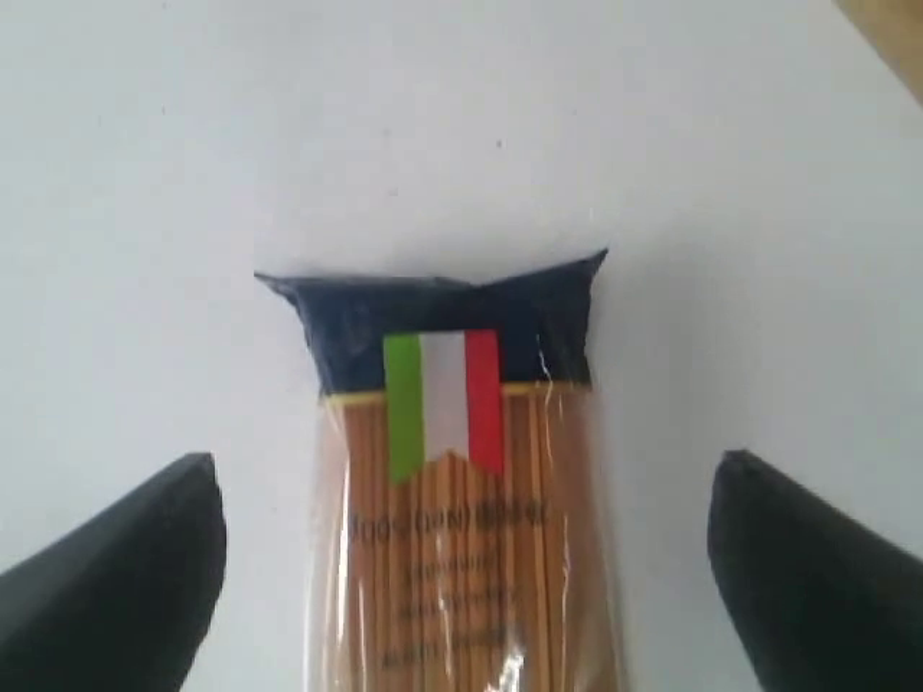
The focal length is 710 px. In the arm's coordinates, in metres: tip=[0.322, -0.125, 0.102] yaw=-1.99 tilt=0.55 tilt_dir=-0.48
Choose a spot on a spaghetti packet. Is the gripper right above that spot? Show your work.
Spaghetti packet: at (456, 580)
Going straight down, the gripper lands at: (458, 483)
Offset right in the image ≈ -0.001 m
Offset up in the image ≈ -0.023 m
Image right, in the arm's axes = (cos(yaw), sin(yaw)) = (cos(-1.99), sin(-1.99)) = (-0.407, -0.913)
Image up, in the arm's axes = (-sin(yaw), cos(yaw)) = (0.913, -0.407)
Move = offset right · image right + offset up · image up = -0.001 · (-0.407, -0.913) + (-0.023) · (0.913, -0.407) = (-0.021, 0.010) m
Target = tip + move = (0.322, -0.125) + (-0.021, 0.010) = (0.301, -0.115) m
Length of the move = √((-0.021)² + 0.010²) = 0.023 m
Lined up (within 0.02 m)? 0.023 ≥ 0.02, so no
